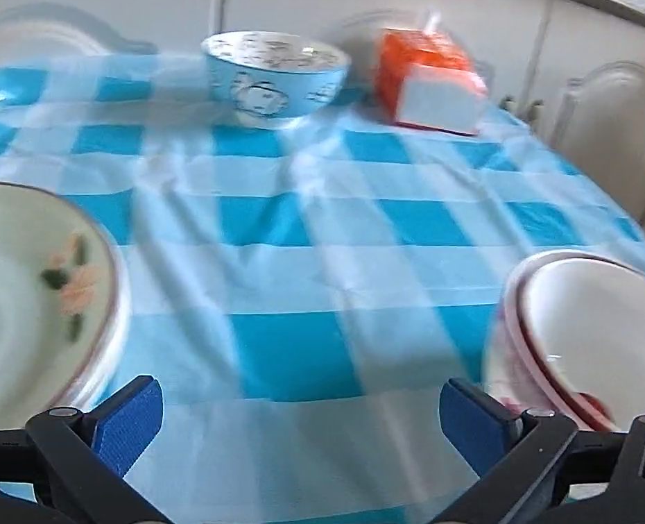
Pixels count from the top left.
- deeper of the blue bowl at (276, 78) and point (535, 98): Point (535, 98).
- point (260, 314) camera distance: 245 millimeters.
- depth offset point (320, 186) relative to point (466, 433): 234 millimeters.
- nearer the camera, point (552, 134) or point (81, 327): Point (81, 327).
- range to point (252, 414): 201 millimeters.
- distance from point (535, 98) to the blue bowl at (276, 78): 424 millimeters.
